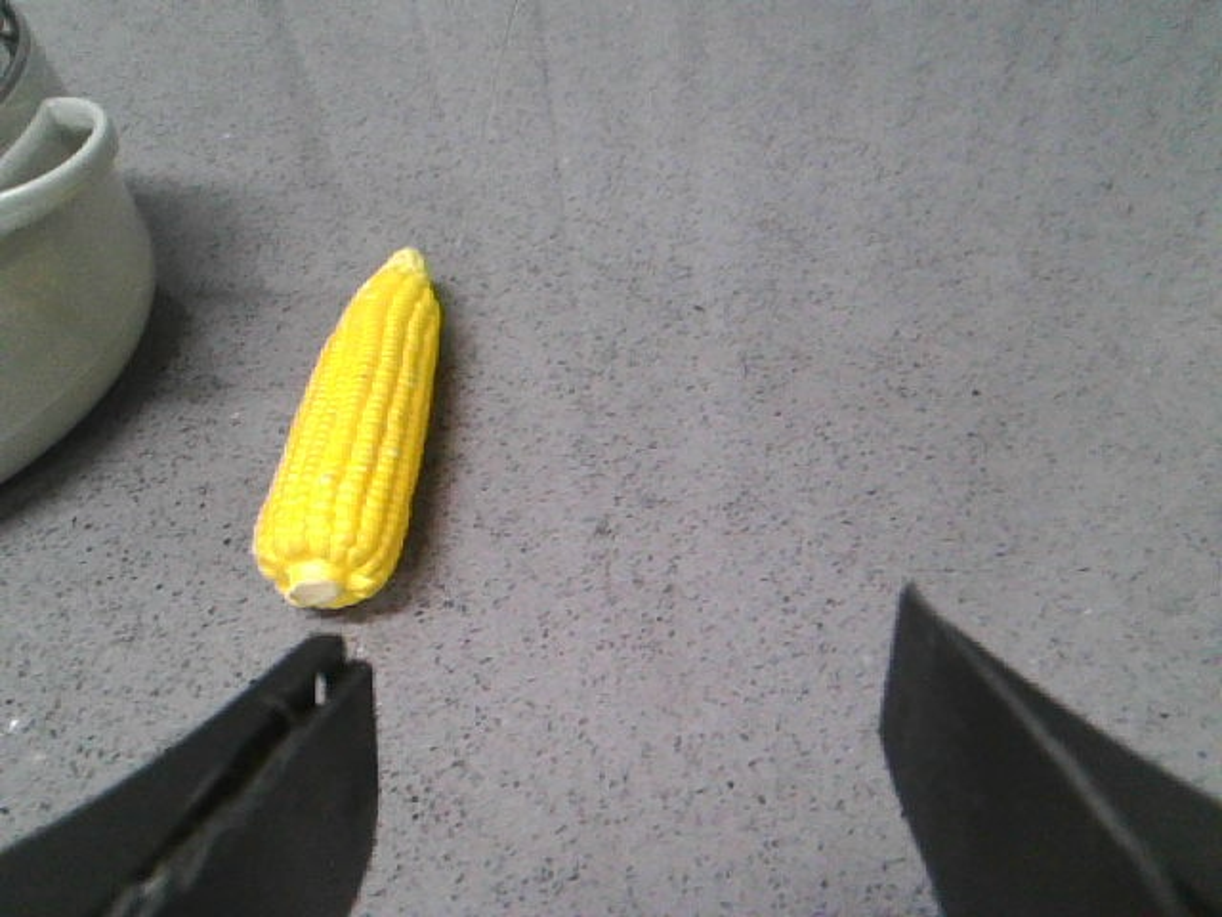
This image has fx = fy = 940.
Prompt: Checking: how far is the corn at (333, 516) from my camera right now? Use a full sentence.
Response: The estimated depth of the corn at (333, 516) from the camera is 31.3 cm.

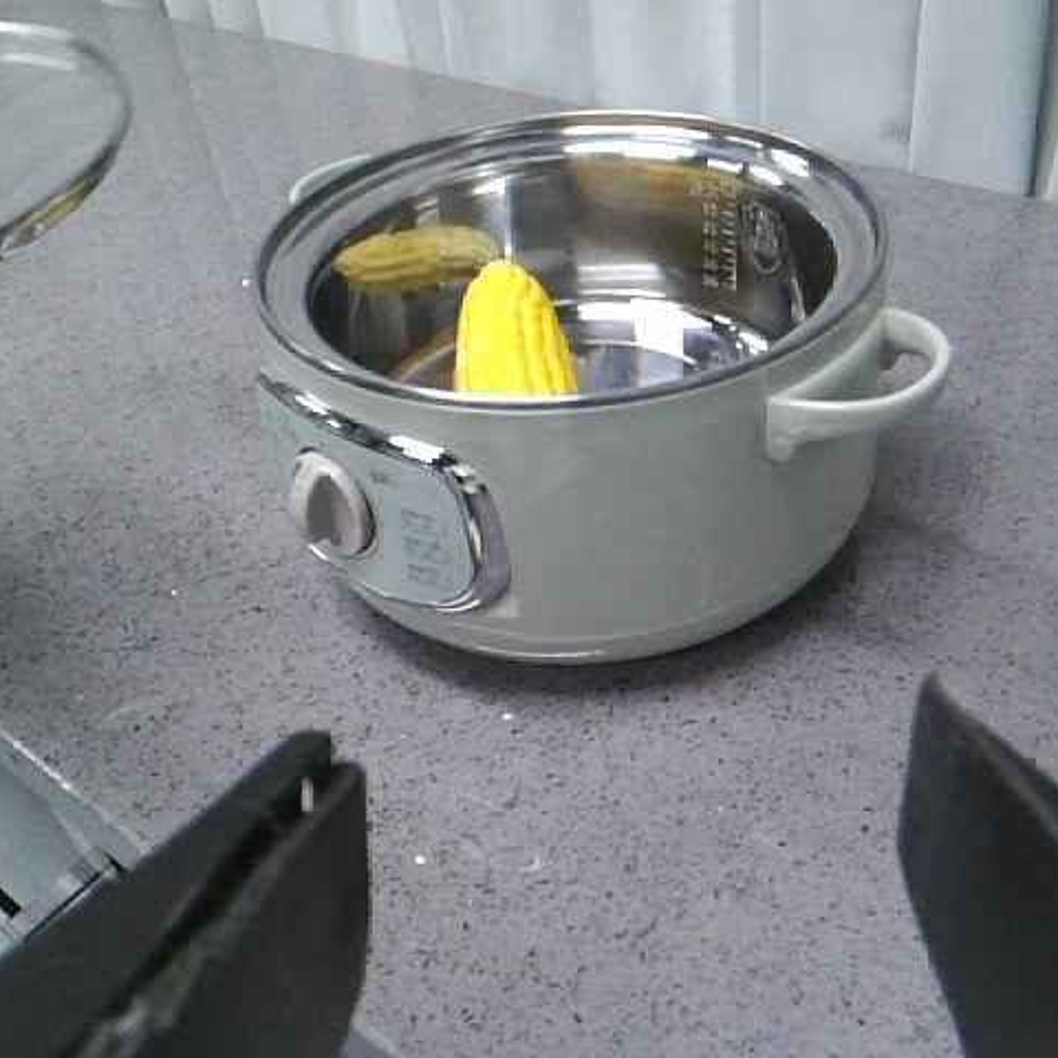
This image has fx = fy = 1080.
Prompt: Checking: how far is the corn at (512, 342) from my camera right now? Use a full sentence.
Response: The estimated depth of the corn at (512, 342) from the camera is 43.3 cm.

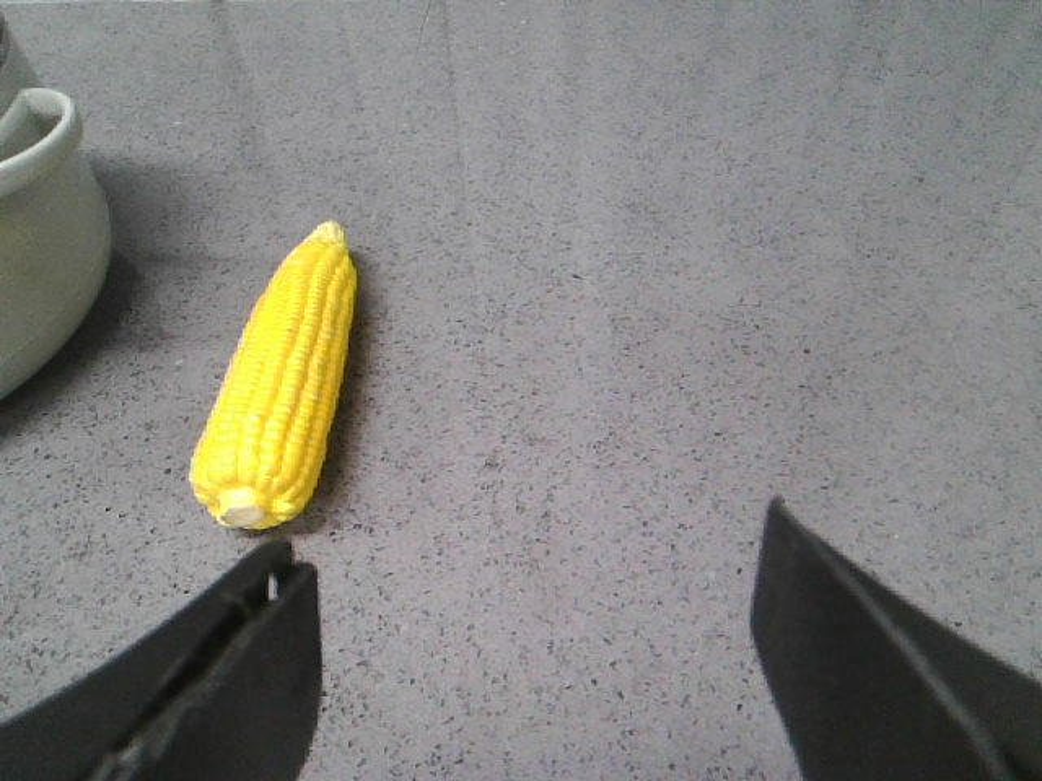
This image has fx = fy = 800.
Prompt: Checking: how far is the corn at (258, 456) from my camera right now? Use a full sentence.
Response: The estimated depth of the corn at (258, 456) from the camera is 31.0 cm.

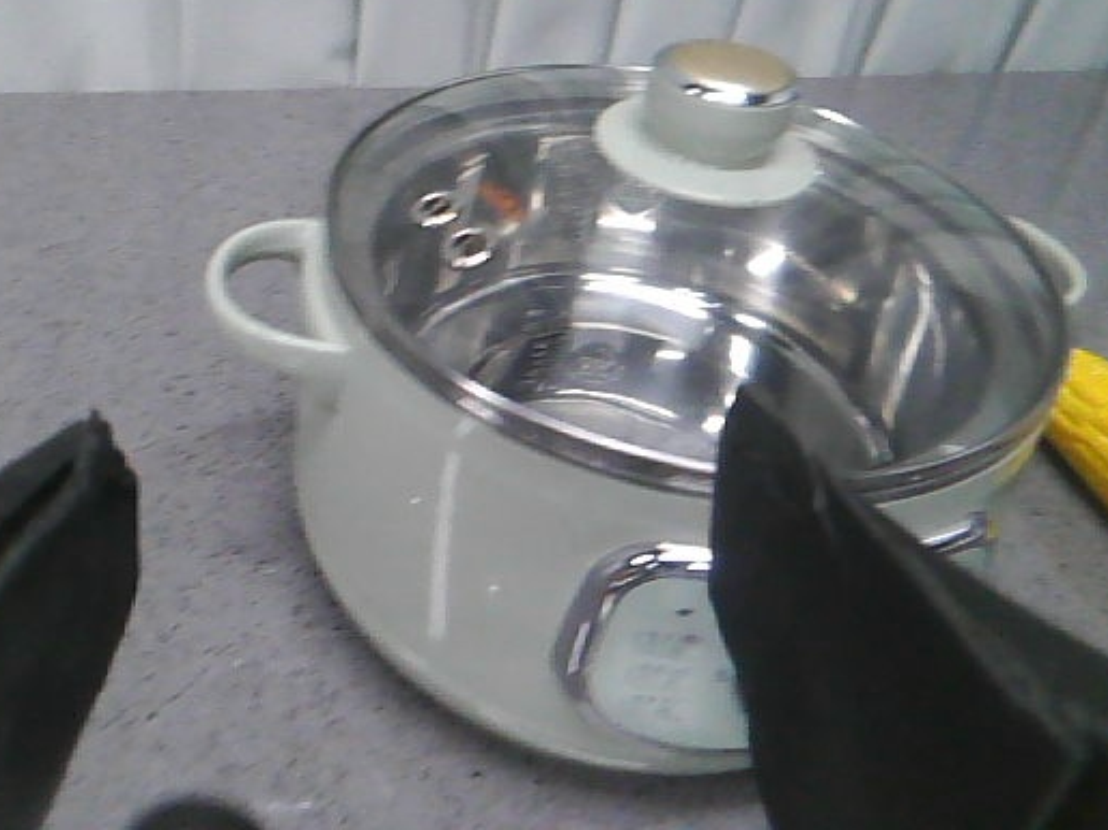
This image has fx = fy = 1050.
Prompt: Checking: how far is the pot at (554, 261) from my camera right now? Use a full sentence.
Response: The estimated depth of the pot at (554, 261) from the camera is 44.9 cm.

